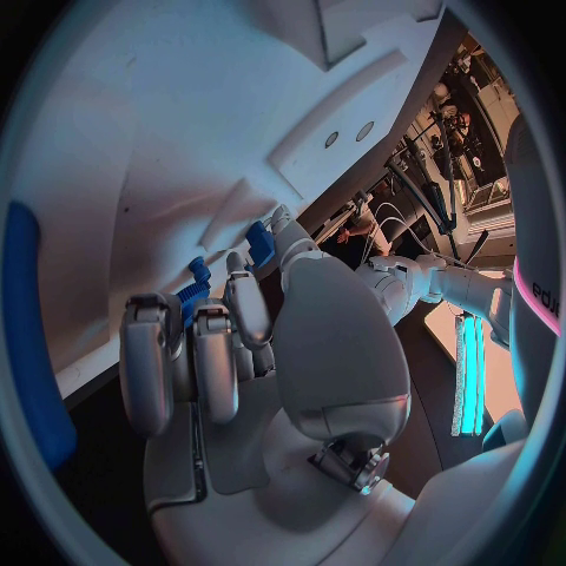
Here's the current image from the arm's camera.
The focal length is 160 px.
[request] If I'm looking through this camera, how far away is point (188, 189) in centimeters?
[reply] 6.4cm
[request] If I'm looking through this camera, how far away is point (357, 163) in centimeters?
[reply] 23.0cm
[request] If I'm looking through this camera, how far away is point (186, 238) in centimeters?
[reply] 9.2cm
[request] If I'm looking through this camera, how far away is point (287, 201) in centimeters?
[reply] 15.4cm
[request] If I'm looking through this camera, how far away is point (157, 230) in centimeters?
[reply] 6.7cm
[request] If I'm looking through this camera, how far away is point (342, 135) in centimeters?
[reply] 9.7cm
[request] What is the true 3D distance from point (186, 238) to point (188, 189) in centimeters?
[reply] 3.5cm
[request] Depth to point (249, 226), please. Give it in centimeters.
[reply] 13.2cm
